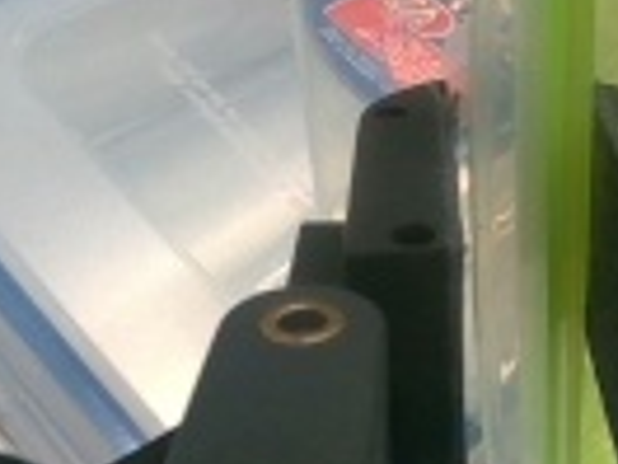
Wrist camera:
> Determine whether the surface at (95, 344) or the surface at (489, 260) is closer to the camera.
surface at (489, 260)
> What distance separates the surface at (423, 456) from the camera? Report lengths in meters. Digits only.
0.087
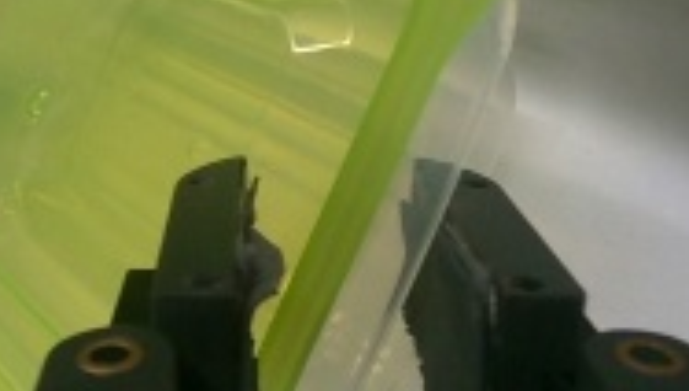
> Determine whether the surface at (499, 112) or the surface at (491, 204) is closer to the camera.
surface at (491, 204)
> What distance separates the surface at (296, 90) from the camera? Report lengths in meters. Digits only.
0.178
